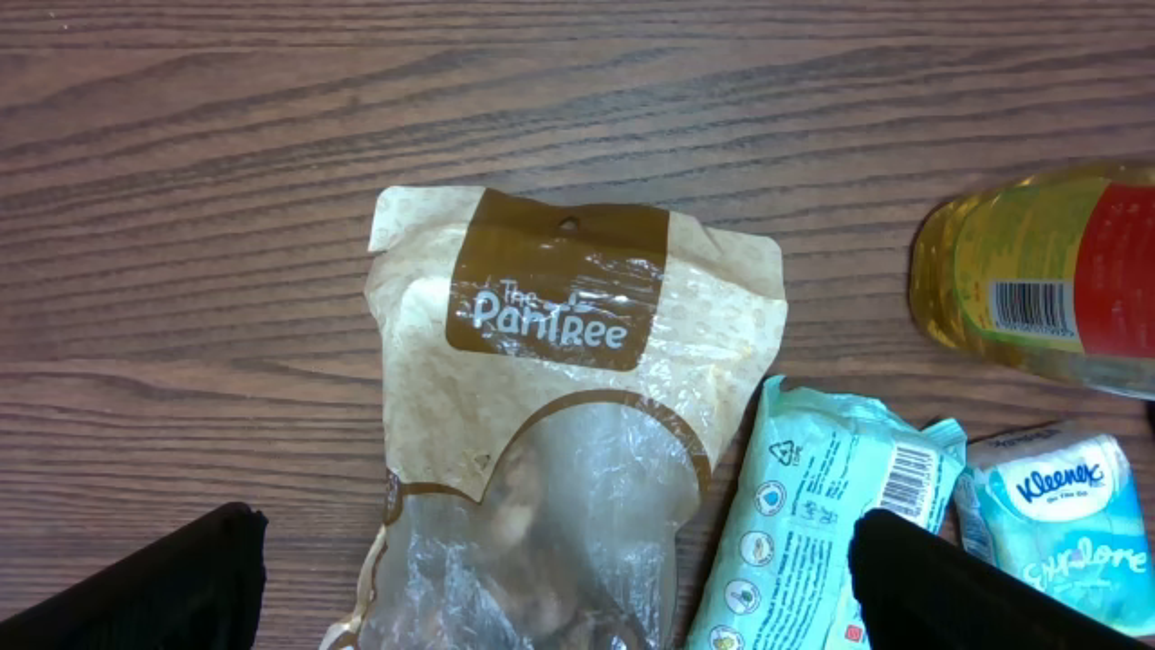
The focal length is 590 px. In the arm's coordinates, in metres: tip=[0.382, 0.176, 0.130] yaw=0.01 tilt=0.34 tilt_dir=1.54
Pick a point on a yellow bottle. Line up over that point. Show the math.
Yellow bottle: at (1033, 268)
Going straight down, the gripper lands at: (570, 393)
Gap right in the picture ~ 0.131 m
Gap up in the picture ~ 0.045 m
Picture right, in the arm's axes = (cos(yaw), sin(yaw)) = (cos(0.01), sin(0.01)) = (1.000, 0.010)
Picture up, in the arm's axes = (-sin(yaw), cos(yaw)) = (-0.010, 1.000)
Move = gap right * picture right + gap up * picture up = 0.131 * (1.000, 0.010) + 0.045 * (-0.010, 1.000) = (0.131, 0.046) m
Goal = tip + move = (0.382, 0.176) + (0.131, 0.046) = (0.513, 0.222) m
Distance to move = sqrt(0.131**2 + 0.046**2) = 0.139 m
Lined up already (within 0.02 m)? 0.139 >= 0.02, so no
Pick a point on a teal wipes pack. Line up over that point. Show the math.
Teal wipes pack: at (840, 461)
Going straight down, the gripper lands at: (570, 393)
Gap right in the picture ~ 0.099 m
Gap up in the picture ~ -0.025 m
Picture right, in the arm's axes = (cos(yaw), sin(yaw)) = (cos(0.01), sin(0.01)) = (1.000, 0.010)
Picture up, in the arm's axes = (-sin(yaw), cos(yaw)) = (-0.010, 1.000)
Move = gap right * picture right + gap up * picture up = 0.099 * (1.000, 0.010) + (-0.025) * (-0.010, 1.000) = (0.099, -0.024) m
Goal = tip + move = (0.382, 0.176) + (0.099, -0.024) = (0.481, 0.152) m
Distance to move = sqrt(0.099**2 + (-0.024)**2) = 0.102 m
Lined up already (within 0.02 m)? 0.102 >= 0.02, so no
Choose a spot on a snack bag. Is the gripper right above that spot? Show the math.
Snack bag: at (583, 322)
Going straight down, the gripper lands at: (570, 393)
Gap right in the picture ~ 0.005 m
Gap up in the picture ~ 0.026 m
Picture right, in the arm's axes = (cos(yaw), sin(yaw)) = (cos(0.01), sin(0.01)) = (1.000, 0.010)
Picture up, in the arm's axes = (-sin(yaw), cos(yaw)) = (-0.010, 1.000)
Move = gap right * picture right + gap up * picture up = 0.005 * (1.000, 0.010) + 0.026 * (-0.010, 1.000) = (0.005, 0.026) m
Goal = tip + move = (0.382, 0.176) + (0.005, 0.026) = (0.387, 0.202) m
Distance to move = sqrt(0.005**2 + 0.026**2) = 0.026 m
Lined up (within 0.02 m)? 0.026 >= 0.02, so no
